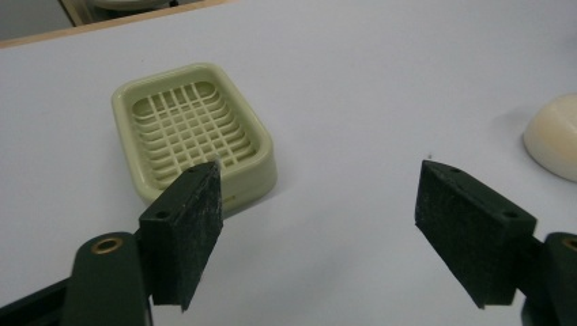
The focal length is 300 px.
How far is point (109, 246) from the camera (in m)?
0.07
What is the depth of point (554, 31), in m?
0.34
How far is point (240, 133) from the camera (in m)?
0.21
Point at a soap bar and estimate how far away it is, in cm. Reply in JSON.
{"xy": [554, 136], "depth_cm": 20.0}
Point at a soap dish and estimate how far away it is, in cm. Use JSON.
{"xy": [191, 132], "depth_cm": 21.1}
